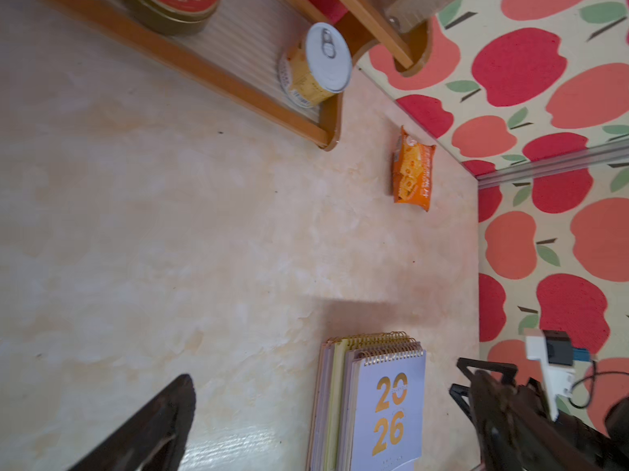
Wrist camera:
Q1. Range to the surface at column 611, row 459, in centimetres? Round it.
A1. Around 27 centimetres.

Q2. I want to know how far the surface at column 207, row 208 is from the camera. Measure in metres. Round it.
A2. The camera is 0.29 metres from the surface at column 207, row 208.

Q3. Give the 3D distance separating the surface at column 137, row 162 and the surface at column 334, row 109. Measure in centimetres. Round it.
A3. roughly 25 centimetres

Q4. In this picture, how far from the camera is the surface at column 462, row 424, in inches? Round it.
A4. I'd say 24 inches.

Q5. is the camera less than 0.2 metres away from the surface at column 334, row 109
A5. no

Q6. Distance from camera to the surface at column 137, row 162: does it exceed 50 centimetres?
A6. no

